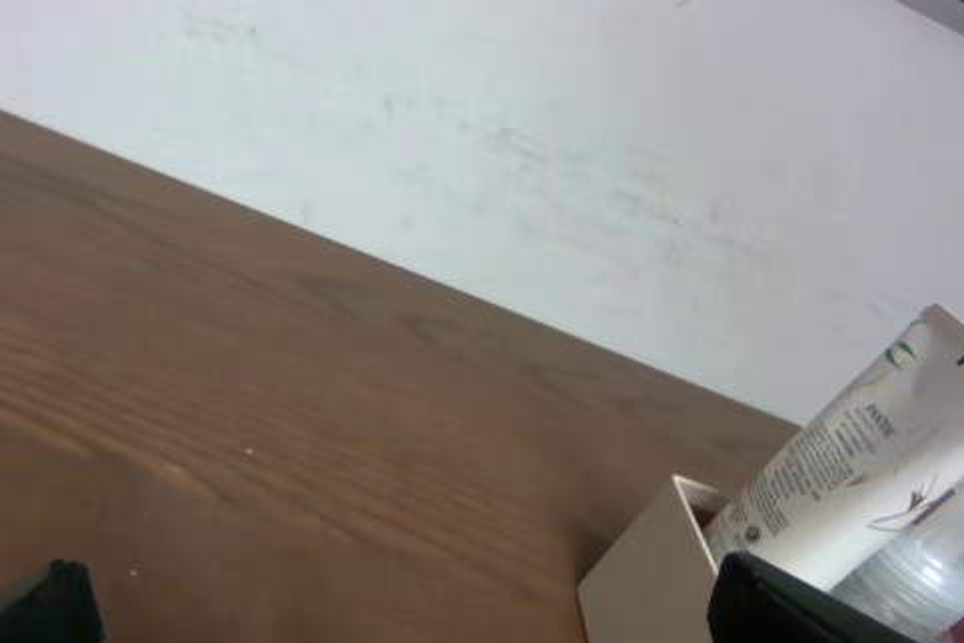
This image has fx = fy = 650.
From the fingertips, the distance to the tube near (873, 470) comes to 22.1 cm.
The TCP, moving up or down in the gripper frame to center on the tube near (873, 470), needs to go 6.4 cm down.
